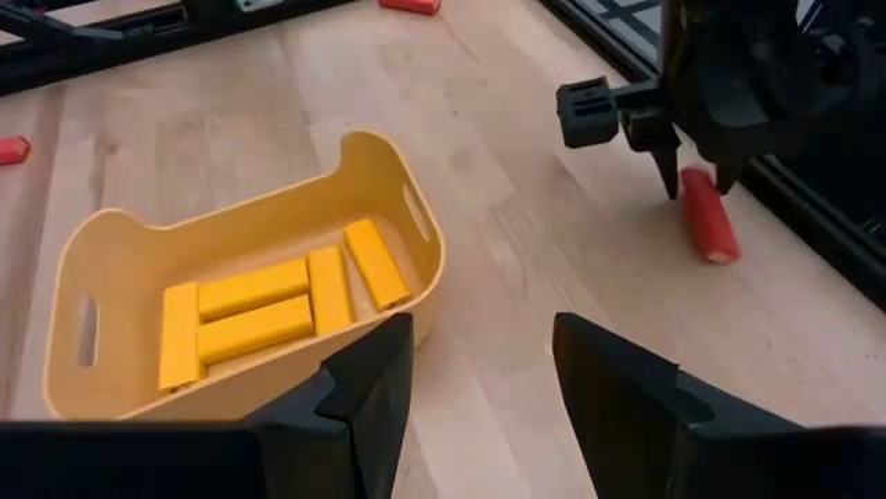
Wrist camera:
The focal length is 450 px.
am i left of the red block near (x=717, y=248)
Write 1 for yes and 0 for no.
1
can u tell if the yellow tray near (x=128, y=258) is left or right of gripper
Left, I think.
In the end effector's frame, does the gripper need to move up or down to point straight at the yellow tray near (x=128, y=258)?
The gripper should go down.
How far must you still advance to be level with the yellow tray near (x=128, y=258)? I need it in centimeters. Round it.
Looks like 17 centimeters.
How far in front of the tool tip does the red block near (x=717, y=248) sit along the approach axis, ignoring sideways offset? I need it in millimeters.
About 181 millimeters, forward only.
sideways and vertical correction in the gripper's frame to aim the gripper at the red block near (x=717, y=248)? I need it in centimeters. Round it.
It's 17 centimeters to the right and 5 centimeters down in the gripper's frame.
